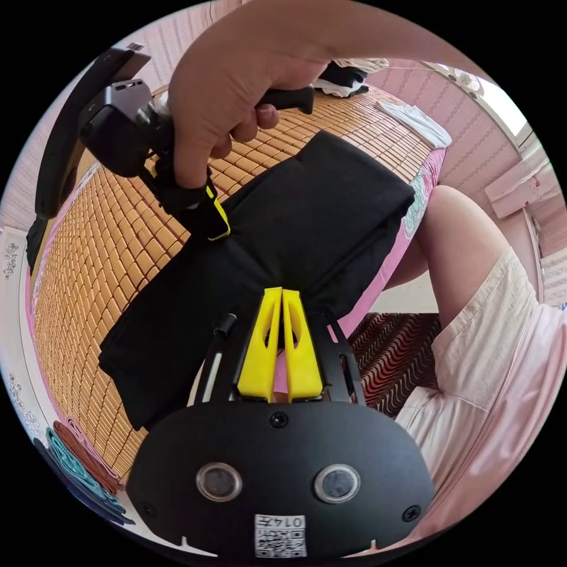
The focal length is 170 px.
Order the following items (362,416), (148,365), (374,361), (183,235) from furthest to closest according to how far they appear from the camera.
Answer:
(374,361) > (183,235) > (148,365) > (362,416)

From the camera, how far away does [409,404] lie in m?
0.193

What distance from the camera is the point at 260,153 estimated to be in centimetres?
26.1

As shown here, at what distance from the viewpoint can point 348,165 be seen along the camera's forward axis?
0.669 ft

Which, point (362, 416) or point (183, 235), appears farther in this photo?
point (183, 235)

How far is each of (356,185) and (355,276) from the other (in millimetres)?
135

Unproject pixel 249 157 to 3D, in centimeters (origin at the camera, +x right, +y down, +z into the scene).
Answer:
(-7.1, -25.7, 26.0)

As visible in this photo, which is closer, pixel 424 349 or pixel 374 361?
pixel 424 349

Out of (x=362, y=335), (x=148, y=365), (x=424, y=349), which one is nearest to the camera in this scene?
(x=148, y=365)

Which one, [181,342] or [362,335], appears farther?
[362,335]

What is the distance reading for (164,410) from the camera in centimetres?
16.8

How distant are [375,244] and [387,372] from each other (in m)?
0.358

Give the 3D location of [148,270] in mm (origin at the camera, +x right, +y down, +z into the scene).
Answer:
(-228, -31, 219)

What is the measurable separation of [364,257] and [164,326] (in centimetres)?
28.2

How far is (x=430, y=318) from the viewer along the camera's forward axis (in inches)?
13.88

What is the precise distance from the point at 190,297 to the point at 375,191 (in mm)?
293

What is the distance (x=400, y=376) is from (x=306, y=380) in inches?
16.29

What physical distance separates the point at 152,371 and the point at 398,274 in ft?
2.282

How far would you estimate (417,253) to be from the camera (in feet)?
1.311

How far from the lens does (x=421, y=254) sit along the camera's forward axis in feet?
1.284

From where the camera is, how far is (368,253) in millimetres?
205

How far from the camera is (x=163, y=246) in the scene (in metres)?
0.228

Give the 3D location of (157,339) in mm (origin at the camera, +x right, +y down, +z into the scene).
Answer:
(-176, 69, 182)
